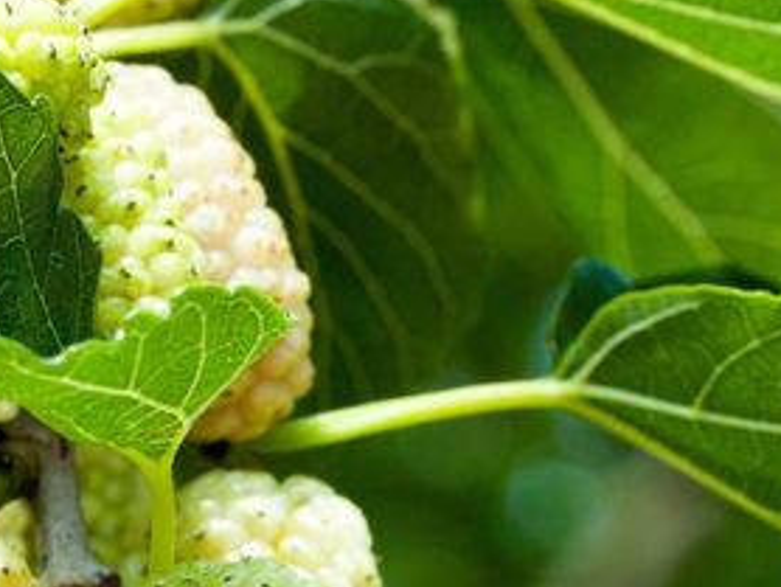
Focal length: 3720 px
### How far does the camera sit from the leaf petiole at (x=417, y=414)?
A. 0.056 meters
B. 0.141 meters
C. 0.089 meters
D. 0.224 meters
D.

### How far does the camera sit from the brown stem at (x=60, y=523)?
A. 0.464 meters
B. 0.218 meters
B.

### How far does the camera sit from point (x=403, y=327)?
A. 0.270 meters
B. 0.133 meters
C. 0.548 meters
A.

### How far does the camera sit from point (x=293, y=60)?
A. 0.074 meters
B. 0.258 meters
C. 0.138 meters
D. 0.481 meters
B.

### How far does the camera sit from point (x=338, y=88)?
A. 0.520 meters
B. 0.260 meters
B.

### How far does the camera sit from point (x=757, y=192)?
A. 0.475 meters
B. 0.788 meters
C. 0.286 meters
C.

